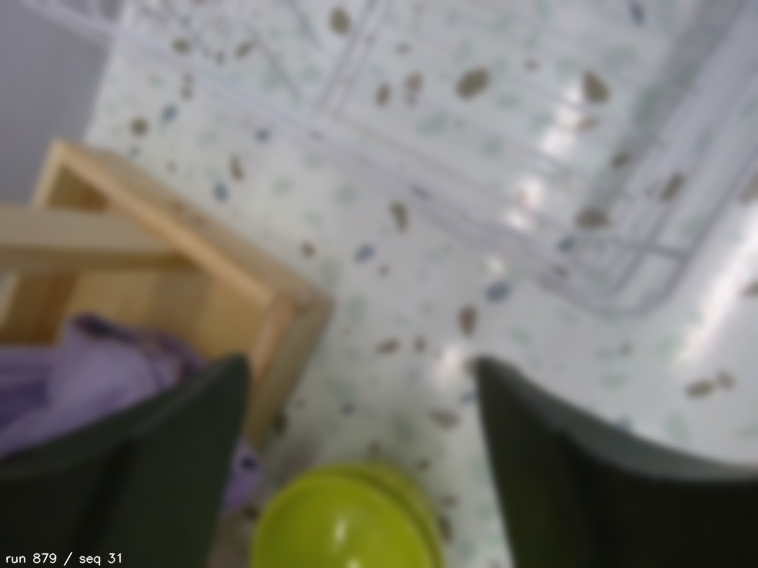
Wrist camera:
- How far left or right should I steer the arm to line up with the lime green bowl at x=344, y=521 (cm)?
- Left by 1.8 cm
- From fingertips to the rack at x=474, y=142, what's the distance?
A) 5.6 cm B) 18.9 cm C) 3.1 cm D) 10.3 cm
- B
